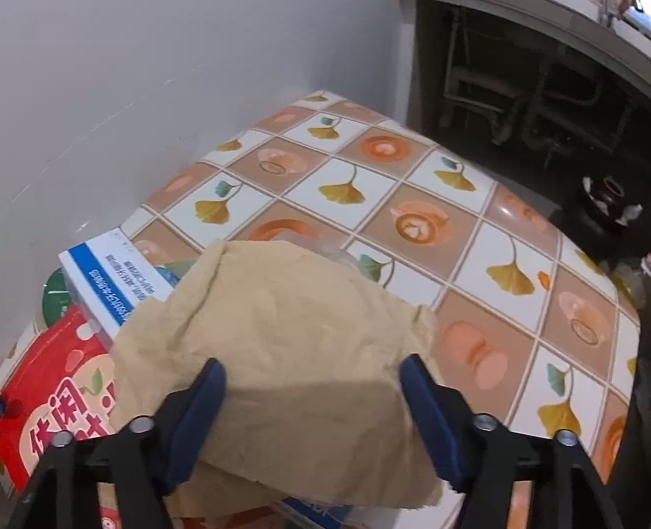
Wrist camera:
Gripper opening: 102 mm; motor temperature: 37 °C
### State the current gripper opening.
The gripper opening is 102 mm.

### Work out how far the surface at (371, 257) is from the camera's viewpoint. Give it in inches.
approximately 10.8 inches

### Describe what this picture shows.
A two-jawed gripper reaches over a table with a checked, leaf-patterned covering, where a crumpled piece of brown paper lies beside a red package and a white and blue box.

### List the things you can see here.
brown paper, white and blue box, red package, patterned tablecloth, gripper jaws, pipes

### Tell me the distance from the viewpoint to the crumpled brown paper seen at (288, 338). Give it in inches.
approximately 4.4 inches

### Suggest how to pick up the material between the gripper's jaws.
pinch a raised fold gently

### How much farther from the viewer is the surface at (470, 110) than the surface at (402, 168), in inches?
approximately 30.8 inches

